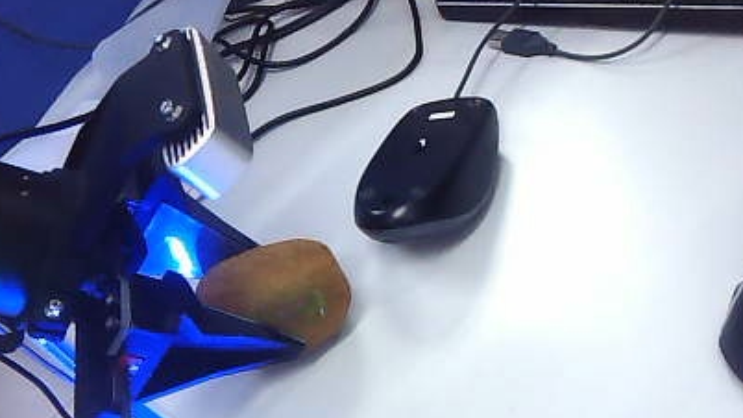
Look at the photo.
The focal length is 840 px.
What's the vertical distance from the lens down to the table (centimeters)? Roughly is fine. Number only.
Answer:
30
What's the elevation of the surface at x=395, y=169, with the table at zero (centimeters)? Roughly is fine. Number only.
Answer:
4
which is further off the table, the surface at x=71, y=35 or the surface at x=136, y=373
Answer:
surface at x=136, y=373
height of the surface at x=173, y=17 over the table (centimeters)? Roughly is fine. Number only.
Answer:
4
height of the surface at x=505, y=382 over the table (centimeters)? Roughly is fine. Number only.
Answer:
0
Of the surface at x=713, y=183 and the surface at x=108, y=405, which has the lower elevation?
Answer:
surface at x=713, y=183
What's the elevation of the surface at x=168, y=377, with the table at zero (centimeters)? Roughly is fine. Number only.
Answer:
6
